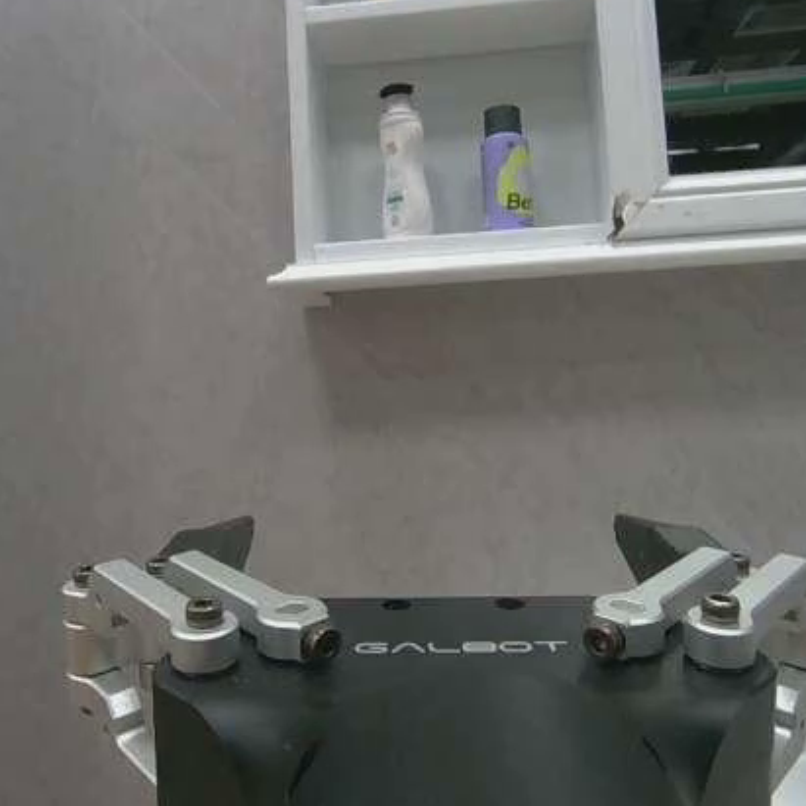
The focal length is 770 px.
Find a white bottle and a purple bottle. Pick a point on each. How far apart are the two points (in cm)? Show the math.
White bottle: at (406, 201), depth: about 67.7 cm
Purple bottle: at (503, 155), depth: about 67.3 cm
Difference across the image: about 9.2 cm
Depth difference = 67.7 - 67.3 = 0.4 cm
Total distance = sqrt(difference across the image^2 + depth difference^2) = sqrt(9.2^2 + 0.4^2) = 9.2 cm
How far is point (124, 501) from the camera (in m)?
0.783
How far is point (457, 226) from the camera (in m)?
0.748
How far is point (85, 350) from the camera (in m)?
0.793
